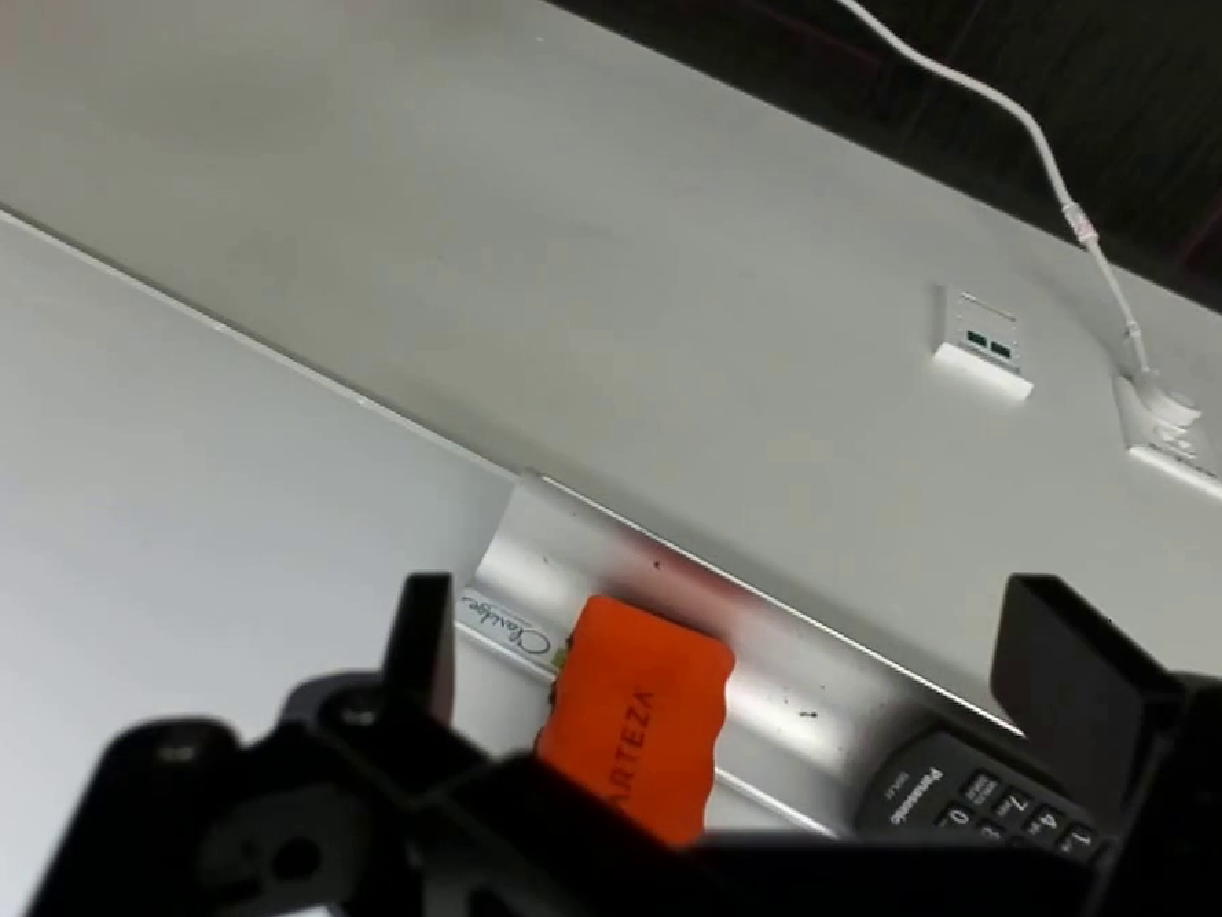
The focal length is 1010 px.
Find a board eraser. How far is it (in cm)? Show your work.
Pixel: (638, 710)
Edge pixels: (554, 692), (714, 745)
Apparent size = √((714 - 554)² + (745 - 692)²) = 169 px
Real size ≈ 5.3 cm
Distance from the camera = focal length · real size / apparent size = 1010 · 5.3 / 169 = 31.7 cm
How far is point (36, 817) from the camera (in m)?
0.306
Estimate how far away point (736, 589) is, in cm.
34.3
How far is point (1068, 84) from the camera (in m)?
1.026
